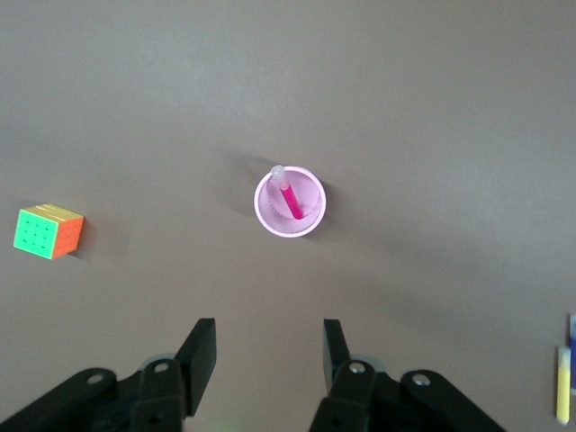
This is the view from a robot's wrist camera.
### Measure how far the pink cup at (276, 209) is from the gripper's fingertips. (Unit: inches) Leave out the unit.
14.9

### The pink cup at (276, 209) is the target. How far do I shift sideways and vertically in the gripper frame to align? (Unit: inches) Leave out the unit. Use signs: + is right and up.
-0.4, 1.8

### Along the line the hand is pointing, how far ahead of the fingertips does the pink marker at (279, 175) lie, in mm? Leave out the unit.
264

